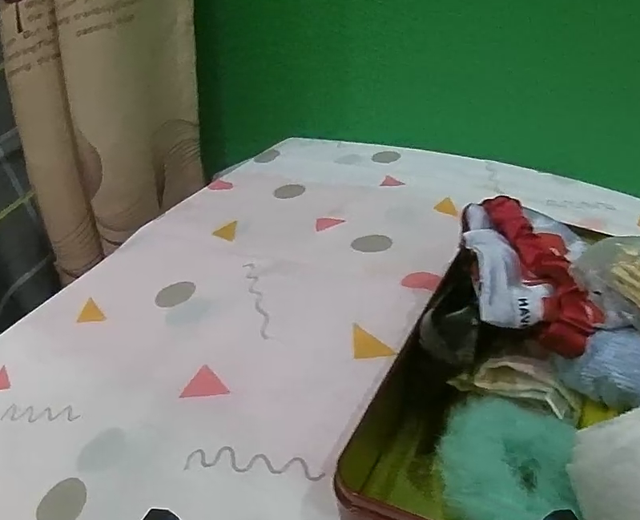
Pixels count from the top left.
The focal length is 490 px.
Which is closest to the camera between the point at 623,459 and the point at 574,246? The point at 623,459 is closer.
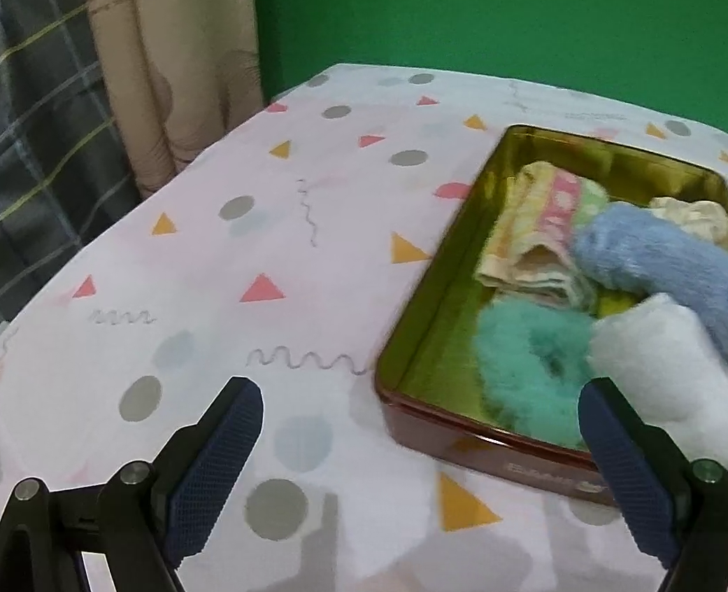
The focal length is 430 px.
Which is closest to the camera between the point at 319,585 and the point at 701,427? The point at 701,427 is closer.
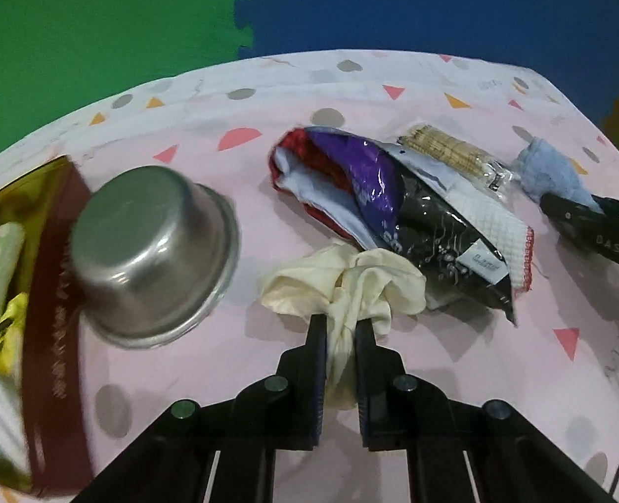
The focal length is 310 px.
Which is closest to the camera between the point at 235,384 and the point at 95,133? The point at 235,384 is closer.
